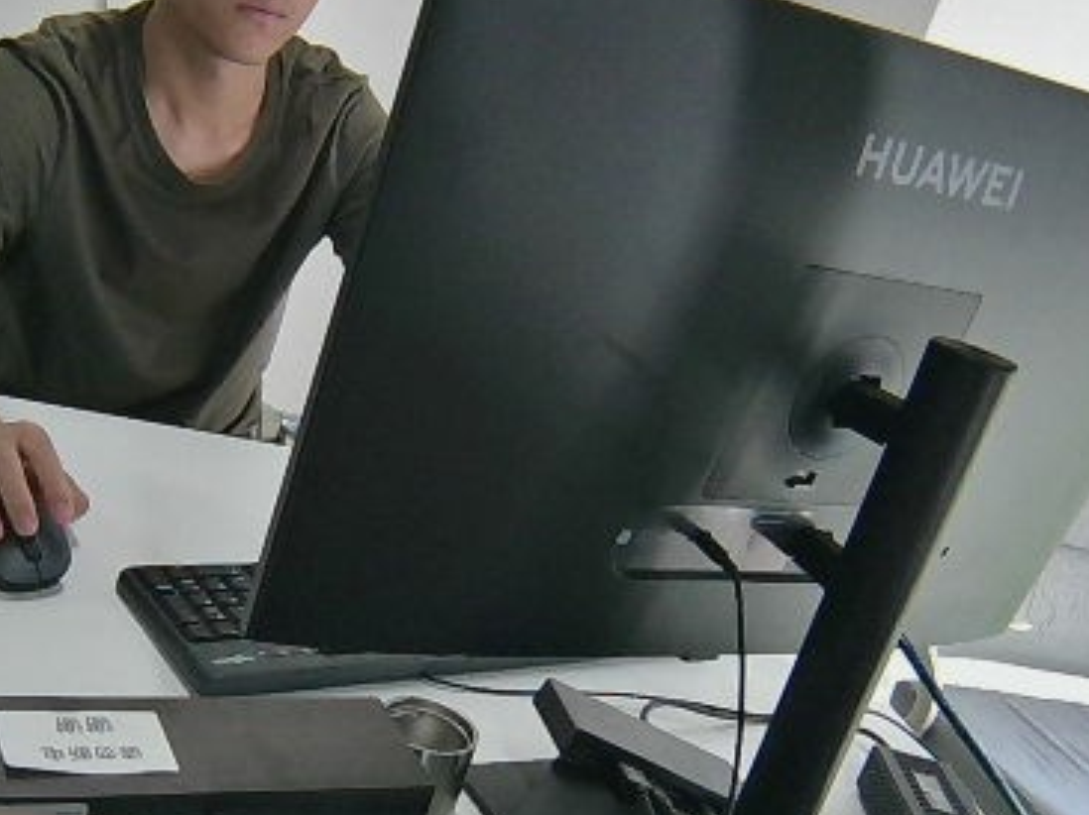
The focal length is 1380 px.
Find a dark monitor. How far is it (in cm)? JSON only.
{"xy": [679, 200], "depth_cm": 56.8}
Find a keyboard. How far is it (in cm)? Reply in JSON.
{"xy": [191, 608], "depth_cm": 88.4}
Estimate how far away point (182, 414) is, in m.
1.432
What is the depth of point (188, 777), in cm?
64.0
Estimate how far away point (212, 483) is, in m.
1.103
